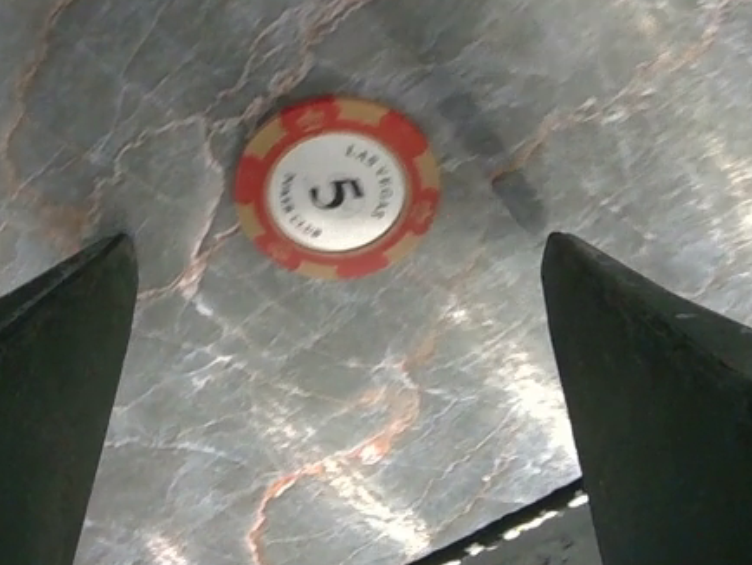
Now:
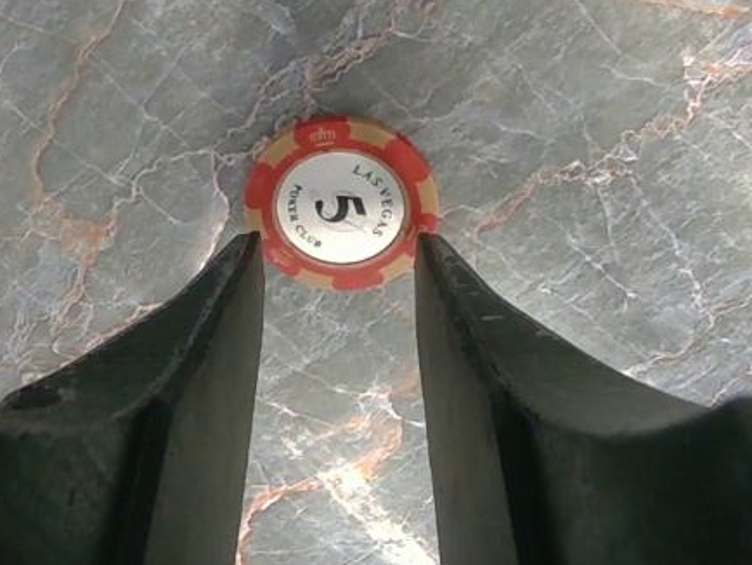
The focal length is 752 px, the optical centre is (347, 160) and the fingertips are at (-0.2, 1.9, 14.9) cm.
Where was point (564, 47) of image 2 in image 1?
out of view
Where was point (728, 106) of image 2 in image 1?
[745, 29]
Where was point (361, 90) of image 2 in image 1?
[361, 39]
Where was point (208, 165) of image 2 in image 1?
[198, 134]
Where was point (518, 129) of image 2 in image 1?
[530, 69]
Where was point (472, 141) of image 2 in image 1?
[482, 85]
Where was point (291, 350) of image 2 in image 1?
[299, 327]
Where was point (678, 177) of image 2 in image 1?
[695, 109]
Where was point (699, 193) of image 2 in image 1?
[716, 123]
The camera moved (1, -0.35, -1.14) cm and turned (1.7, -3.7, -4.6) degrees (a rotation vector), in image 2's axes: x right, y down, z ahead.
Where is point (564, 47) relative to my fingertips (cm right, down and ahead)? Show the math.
In image 1: out of view, so can't triangulate
Depth by eye ≈ 13.9 cm
Right of the camera = (x − centre x) × depth / focal length = (564 − 347) × 13.9 / 752 = 4.0 cm
Down from the camera = (y − centre y) × depth / focal length = (47 − 160) × 13.9 / 752 = -2.1 cm
Offset = (right, down, depth) − fingertips = (4.0, -2.1, 13.9) − (-0.2, 1.9, 14.9) = (4.2, -4.0, -1.0) cm
Is that point where the fingertips would close? no
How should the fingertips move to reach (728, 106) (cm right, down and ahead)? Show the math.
In image 1: (745, 29)
Lens distortion: small
Corrected for the turn = (745, 29) rotated by (-1.7, 3.7, 4.6) degrees = (816, 83)
Disparity in x = 816 − 728 = 88 px
Pixels from centre = 816 − 347 = 469 px
Depth = (focal length × move right − pixels from centre × move ahead) / disparity = (752 × 1 − 469 × (-1.14)) / 88 = (752 − (-534.66)) / 88 = 1286.66 / 88 = 14.6 cm
Right of the camera = (x − centre x) × depth / focal length = (728 − 347) × 14.6 / 752 = 7.4 cm
Down from the camera = (y − centre y) × depth / focal length = (106 − 160) × 14.6 / 752 = -1.0 cm
Offset = (right, down, depth) − fingertips = (7.4, -1.0, 14.6) − (-0.2, 1.9, 14.9) = (7.6, -2.9, -0.3) cm
Is that point where the fingertips would close? no
